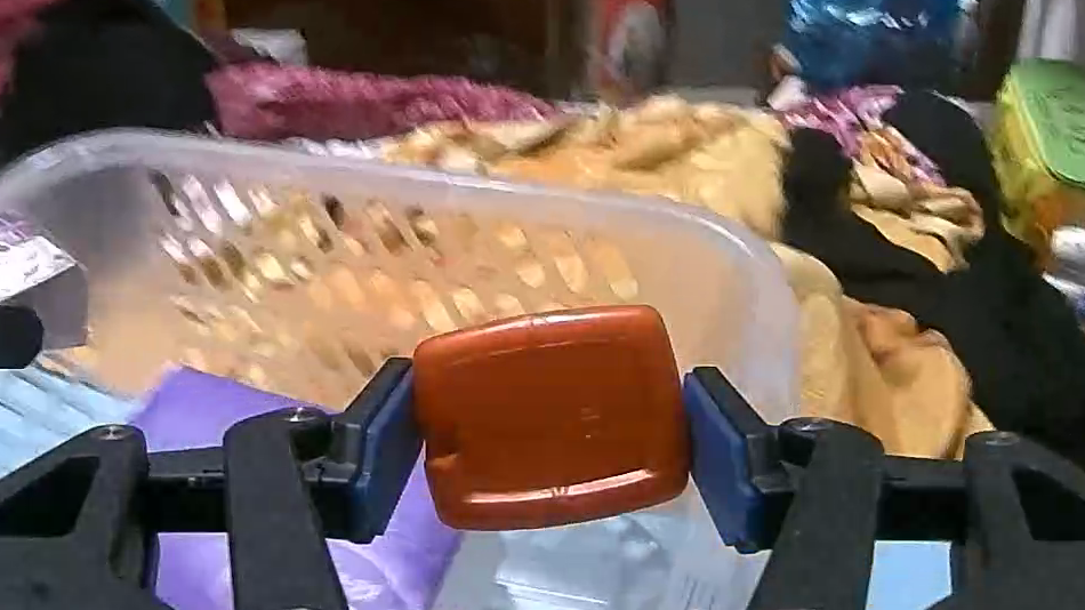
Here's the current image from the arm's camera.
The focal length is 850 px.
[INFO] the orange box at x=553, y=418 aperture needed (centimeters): 4.0
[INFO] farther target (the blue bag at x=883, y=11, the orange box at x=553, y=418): blue bag
